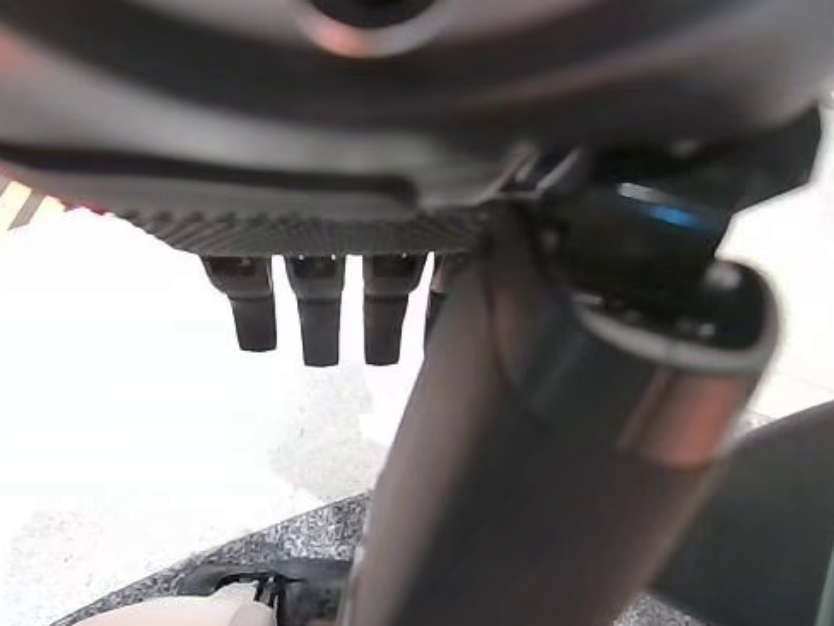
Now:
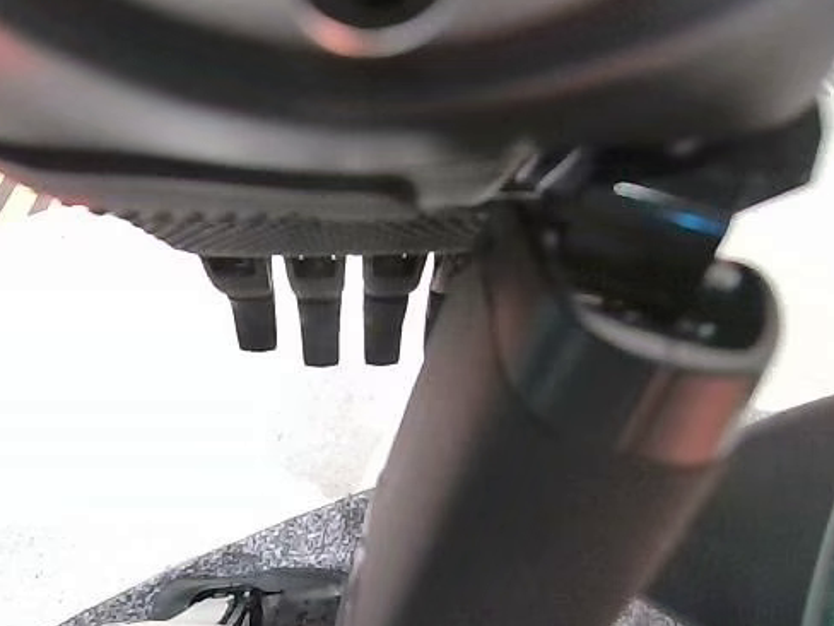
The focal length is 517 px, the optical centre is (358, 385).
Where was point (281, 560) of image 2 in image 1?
[302, 550]
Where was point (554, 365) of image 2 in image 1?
on the gripper
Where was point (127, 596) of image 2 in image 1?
[153, 579]
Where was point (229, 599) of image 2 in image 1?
[255, 584]
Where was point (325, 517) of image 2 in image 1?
[345, 510]
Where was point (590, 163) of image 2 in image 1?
on the gripper
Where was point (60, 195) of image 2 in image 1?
on the gripper
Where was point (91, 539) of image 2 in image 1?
[119, 525]
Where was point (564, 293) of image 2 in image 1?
on the gripper
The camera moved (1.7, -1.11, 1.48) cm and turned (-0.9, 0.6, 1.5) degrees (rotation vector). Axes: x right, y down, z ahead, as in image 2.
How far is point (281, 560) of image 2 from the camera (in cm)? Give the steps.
Match in image 1: (302, 550)
Lens distortion: small
Without the rotation = (302, 550) rotated by (0.9, -0.6, -1.5) degrees = (301, 543)
Disparity in x = 301 - 281 = 20 px
Pixels from centre = 301 - 358 = -57 px
Depth = (focal length * move right - pixels from centre * move ahead) / disparity = (517 * 1.7 - (-57) * 1.48) / 20 = (878.9 - (-84.36)) / 20 = 963.26 / 20 = 48.2 cm
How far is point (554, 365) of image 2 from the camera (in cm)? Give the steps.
Match in image 1: it moves with the camera, so can't triangulate
Depth by eye: about 4.3 cm
